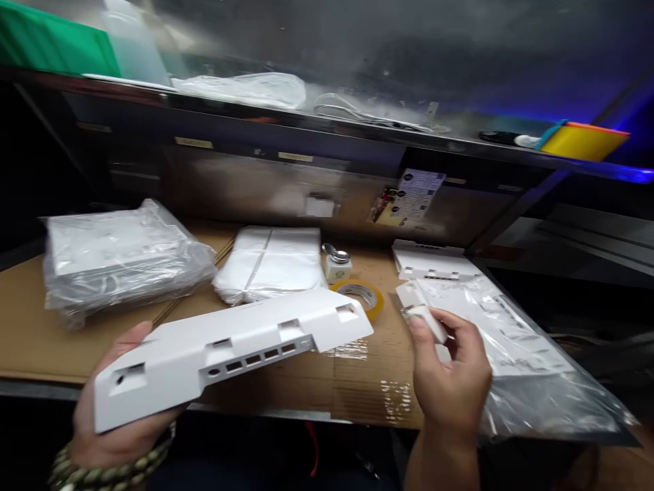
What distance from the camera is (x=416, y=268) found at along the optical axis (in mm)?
545

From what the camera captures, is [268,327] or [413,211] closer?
[268,327]

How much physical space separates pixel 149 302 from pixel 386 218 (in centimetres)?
57.5

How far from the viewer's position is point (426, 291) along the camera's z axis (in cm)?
42.7

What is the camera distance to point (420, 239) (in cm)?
66.7

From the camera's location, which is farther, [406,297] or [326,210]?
[326,210]

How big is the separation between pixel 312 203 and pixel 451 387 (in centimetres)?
51.2

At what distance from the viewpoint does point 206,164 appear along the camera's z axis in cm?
65.9

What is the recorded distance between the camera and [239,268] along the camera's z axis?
0.459 meters

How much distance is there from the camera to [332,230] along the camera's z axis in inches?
25.63

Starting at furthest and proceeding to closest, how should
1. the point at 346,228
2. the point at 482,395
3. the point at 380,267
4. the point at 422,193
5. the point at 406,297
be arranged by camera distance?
the point at 346,228, the point at 380,267, the point at 422,193, the point at 406,297, the point at 482,395

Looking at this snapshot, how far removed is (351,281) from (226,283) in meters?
0.247

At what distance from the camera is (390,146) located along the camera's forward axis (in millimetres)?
535

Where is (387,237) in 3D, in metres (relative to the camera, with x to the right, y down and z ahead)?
(0.191, -0.035, 0.667)

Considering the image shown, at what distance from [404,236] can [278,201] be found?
1.448 feet

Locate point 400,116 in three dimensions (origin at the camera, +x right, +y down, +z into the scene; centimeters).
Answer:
(14.5, -33.5, 41.8)

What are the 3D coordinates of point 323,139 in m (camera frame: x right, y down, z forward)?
(-0.008, -0.333, 0.510)

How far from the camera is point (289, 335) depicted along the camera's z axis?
0.691 ft

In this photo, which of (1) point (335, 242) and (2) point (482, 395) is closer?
(2) point (482, 395)

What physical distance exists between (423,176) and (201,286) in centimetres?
57.7

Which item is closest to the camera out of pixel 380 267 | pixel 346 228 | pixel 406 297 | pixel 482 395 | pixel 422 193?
pixel 482 395

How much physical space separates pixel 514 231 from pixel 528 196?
11.20 inches

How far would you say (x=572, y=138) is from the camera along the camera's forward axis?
13.00 inches
